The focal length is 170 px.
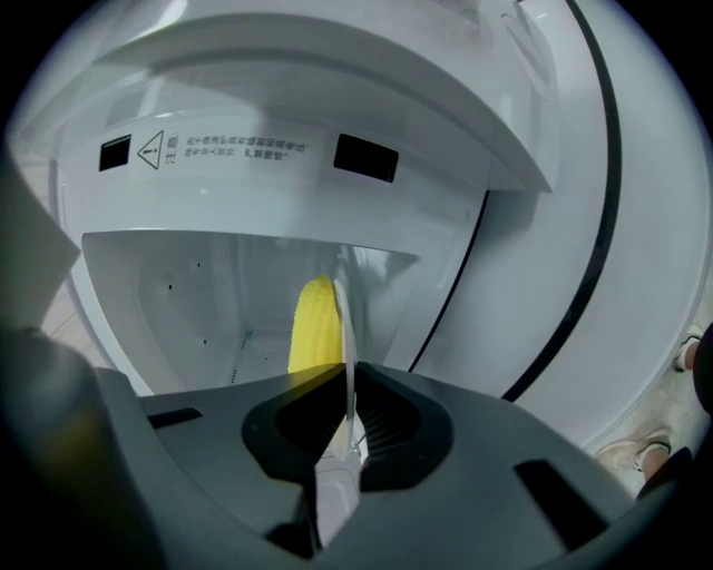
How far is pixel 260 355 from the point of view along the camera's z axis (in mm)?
324

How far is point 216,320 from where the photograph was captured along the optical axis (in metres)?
0.258

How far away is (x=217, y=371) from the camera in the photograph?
22.9 cm

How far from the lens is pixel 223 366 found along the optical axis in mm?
247

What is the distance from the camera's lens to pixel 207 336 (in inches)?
8.82

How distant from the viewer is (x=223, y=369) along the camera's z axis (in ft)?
0.801

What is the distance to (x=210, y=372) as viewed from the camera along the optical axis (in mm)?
211

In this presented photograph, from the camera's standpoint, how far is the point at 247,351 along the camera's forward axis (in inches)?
12.49
